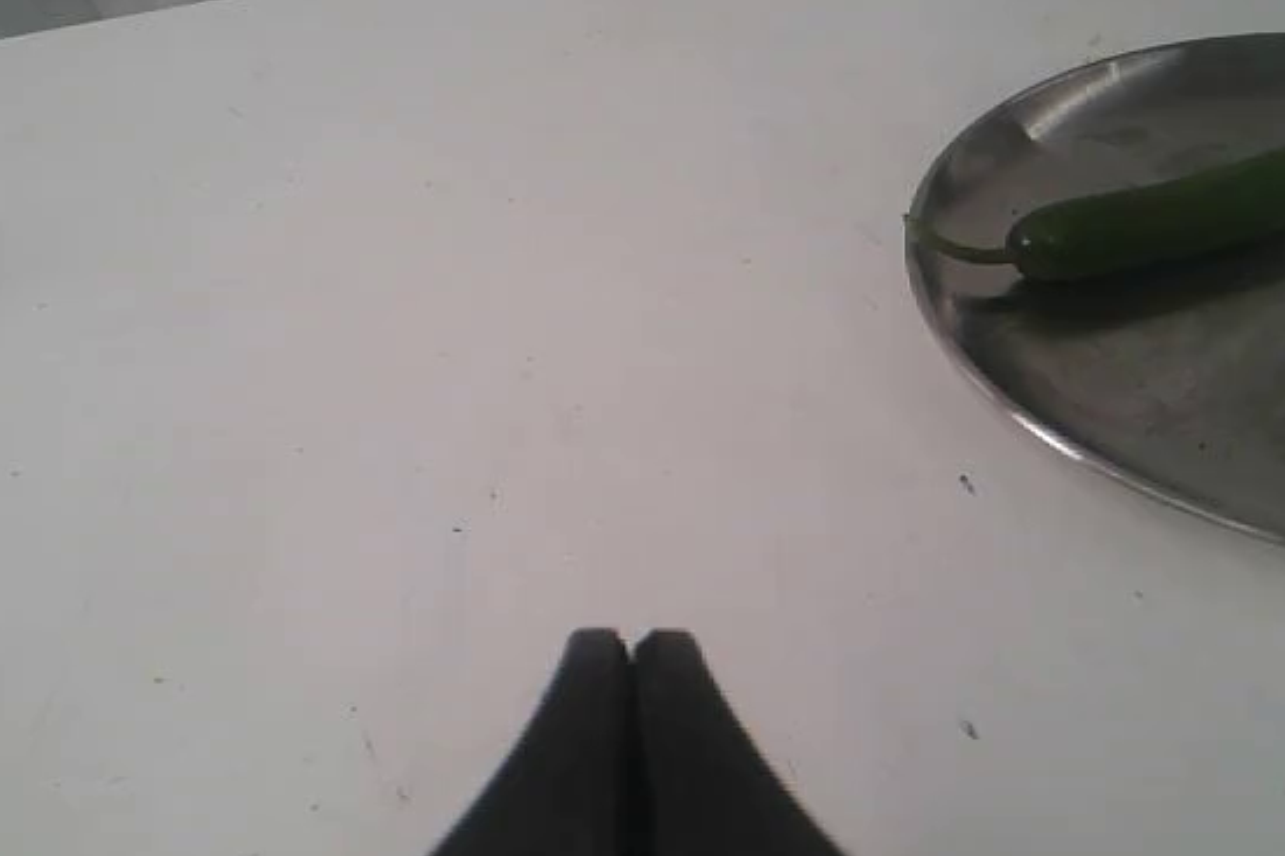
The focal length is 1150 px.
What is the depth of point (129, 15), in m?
0.734
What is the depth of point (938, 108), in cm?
44.9
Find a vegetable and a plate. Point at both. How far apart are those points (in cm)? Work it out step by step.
Vegetable: pixel (1269, 192), depth: about 34.3 cm
Plate: pixel (1204, 383), depth: about 31.3 cm
Offset in the image plane: about 6.7 cm
Depth offset = 34.3 - 31.3 = 3.0 cm
Total distance = sqrt(offset in the image plane^2 + depth offset^2) = sqrt(6.7^2 + 3.0^2) = 7.3 cm
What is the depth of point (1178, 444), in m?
0.298
